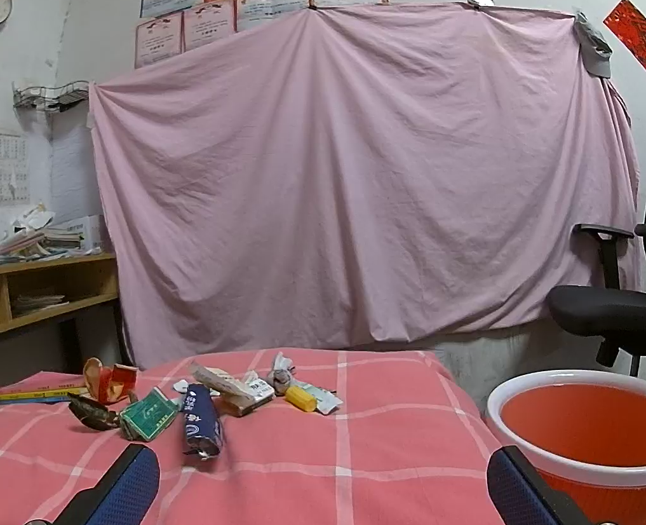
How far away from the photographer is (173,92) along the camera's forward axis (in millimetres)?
1186

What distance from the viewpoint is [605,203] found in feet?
3.580

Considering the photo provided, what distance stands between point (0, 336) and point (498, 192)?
1415 millimetres

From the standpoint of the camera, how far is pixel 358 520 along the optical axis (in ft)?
0.559

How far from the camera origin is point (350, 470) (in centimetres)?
21.3

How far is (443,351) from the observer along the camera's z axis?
3.848 ft

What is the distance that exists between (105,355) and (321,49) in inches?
51.67

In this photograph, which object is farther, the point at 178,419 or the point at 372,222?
the point at 372,222

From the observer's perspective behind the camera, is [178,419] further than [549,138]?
No

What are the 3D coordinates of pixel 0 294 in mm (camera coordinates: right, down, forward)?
(-747, 33, 678)

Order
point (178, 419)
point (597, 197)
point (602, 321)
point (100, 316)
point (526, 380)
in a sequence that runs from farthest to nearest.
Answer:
point (100, 316), point (597, 197), point (602, 321), point (526, 380), point (178, 419)

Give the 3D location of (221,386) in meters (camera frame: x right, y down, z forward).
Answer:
(-0.087, 0.104, 0.313)

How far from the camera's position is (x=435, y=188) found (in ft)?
3.737

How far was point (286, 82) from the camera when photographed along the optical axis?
1.172 meters

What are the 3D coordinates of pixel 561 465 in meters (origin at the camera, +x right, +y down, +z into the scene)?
(0.199, 0.156, 0.244)

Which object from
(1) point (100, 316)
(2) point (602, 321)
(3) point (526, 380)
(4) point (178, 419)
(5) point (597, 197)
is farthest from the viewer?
(1) point (100, 316)

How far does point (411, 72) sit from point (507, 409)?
108.9 centimetres

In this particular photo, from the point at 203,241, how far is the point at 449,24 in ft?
3.671

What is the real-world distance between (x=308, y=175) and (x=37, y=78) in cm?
120.7

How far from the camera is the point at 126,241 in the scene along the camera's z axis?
1177mm

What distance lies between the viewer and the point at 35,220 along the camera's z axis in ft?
3.584

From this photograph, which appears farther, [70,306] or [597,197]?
[597,197]

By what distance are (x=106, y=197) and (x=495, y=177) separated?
4.118 feet
